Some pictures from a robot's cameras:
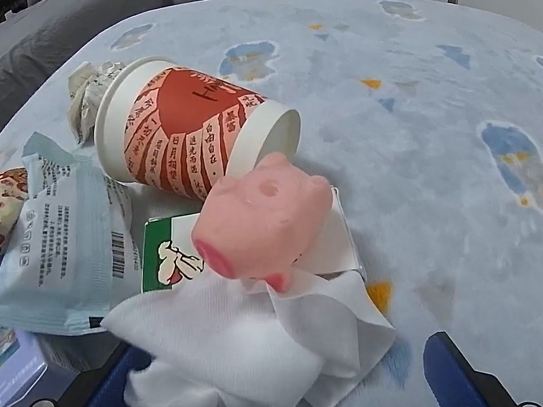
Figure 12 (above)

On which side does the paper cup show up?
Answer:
left
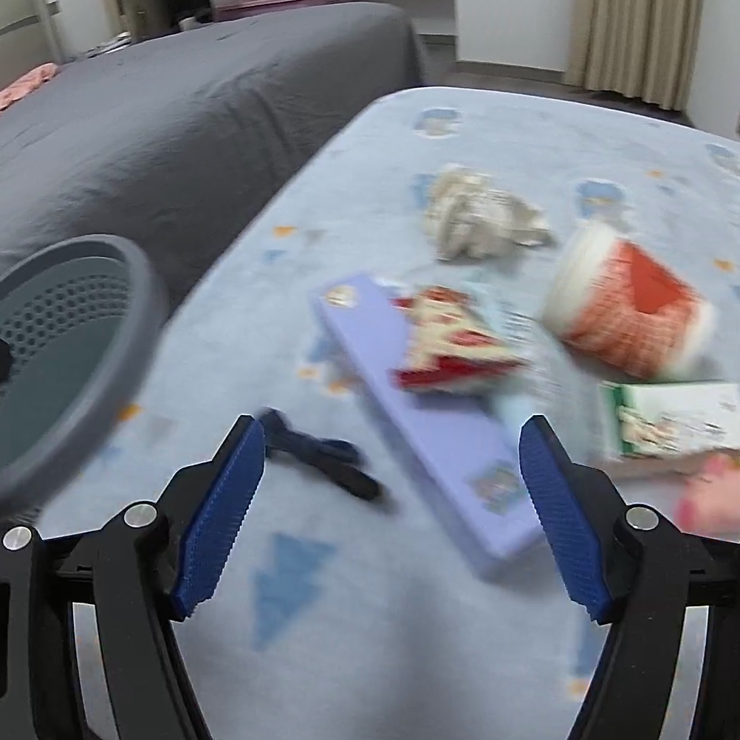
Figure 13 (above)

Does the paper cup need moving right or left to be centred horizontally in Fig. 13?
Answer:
left
